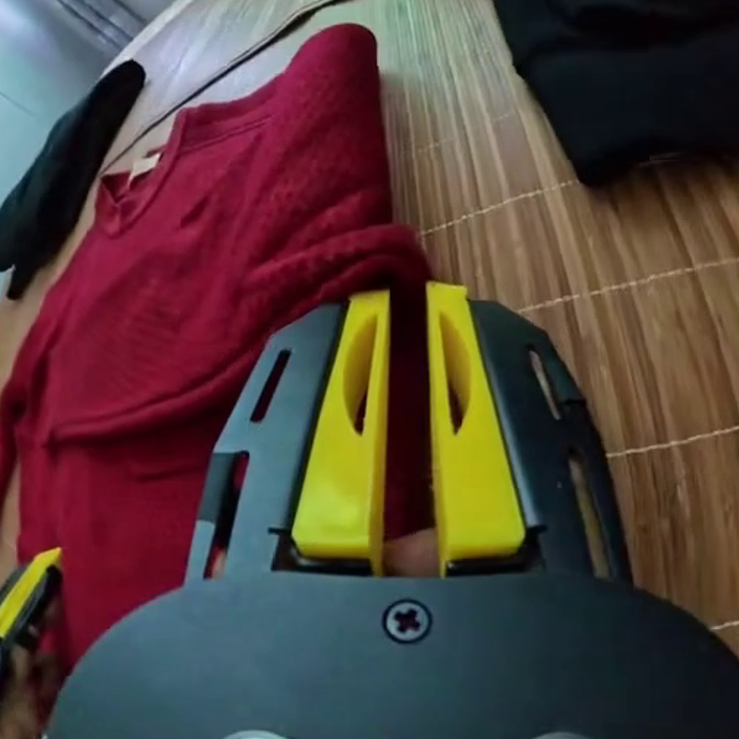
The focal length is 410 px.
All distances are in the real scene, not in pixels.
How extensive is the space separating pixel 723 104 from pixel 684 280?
0.089 meters

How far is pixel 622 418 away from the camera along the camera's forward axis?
13.8 cm

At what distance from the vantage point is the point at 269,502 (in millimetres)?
71

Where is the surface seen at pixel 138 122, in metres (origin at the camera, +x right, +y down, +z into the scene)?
(-0.414, -0.404, 0.563)

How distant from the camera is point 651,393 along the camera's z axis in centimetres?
13.3

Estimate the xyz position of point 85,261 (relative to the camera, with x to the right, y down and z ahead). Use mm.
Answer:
(-354, -119, 429)

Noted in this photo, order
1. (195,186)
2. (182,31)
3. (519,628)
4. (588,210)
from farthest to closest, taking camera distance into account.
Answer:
(182,31)
(195,186)
(588,210)
(519,628)

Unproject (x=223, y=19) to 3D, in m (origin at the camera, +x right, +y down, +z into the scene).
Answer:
(-0.283, -0.601, 0.532)

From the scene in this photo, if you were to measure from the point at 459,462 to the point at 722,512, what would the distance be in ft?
0.393

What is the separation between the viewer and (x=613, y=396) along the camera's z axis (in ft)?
0.463

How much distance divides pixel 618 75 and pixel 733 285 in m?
0.119

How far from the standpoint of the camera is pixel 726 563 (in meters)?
0.103

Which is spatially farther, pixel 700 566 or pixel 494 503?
pixel 700 566

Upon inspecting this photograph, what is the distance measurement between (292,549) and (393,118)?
0.875 feet

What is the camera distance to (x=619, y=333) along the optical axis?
0.472 ft

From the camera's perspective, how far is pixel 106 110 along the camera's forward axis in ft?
2.054

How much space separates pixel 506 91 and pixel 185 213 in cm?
26.4

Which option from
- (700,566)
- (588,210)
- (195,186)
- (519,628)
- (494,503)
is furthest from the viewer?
(195,186)

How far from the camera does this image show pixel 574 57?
158mm

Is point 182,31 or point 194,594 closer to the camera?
point 194,594

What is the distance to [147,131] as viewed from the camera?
0.509 meters

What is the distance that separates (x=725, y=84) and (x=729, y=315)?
0.366 ft

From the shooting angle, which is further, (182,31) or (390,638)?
(182,31)
